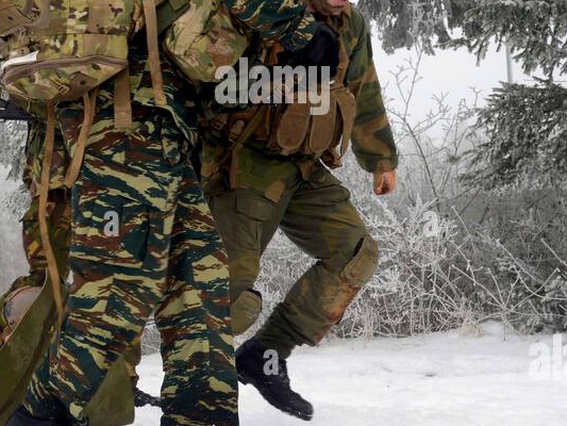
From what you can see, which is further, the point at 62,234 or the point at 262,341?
the point at 262,341

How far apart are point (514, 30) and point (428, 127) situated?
1.88 metres

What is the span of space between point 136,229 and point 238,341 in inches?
176

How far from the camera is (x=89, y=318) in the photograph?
10.5ft

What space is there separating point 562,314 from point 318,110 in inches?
158

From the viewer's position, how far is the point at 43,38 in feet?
10.4

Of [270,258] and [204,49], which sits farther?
[270,258]

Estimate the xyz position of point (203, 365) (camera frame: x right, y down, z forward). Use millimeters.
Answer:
(-248, 470, 3364)

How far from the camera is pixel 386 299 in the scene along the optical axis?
24.5ft

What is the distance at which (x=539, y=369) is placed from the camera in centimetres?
553

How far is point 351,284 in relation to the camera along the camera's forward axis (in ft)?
13.9

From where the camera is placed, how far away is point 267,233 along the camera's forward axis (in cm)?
409

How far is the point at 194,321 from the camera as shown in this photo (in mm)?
3380

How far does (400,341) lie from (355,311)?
2.03 ft

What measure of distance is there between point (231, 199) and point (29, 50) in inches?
41.7

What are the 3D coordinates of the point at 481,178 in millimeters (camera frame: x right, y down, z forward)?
(1391, -247, 7560)

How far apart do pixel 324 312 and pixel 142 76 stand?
139 centimetres

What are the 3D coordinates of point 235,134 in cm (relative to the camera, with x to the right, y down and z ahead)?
(-17, -28, 385)

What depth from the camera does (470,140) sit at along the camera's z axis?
28.2ft

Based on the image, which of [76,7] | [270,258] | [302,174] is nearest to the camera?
[76,7]

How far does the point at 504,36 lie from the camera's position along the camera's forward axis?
22.6 feet

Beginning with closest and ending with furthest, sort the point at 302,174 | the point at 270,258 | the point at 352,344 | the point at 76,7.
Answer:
the point at 76,7 < the point at 302,174 < the point at 352,344 < the point at 270,258
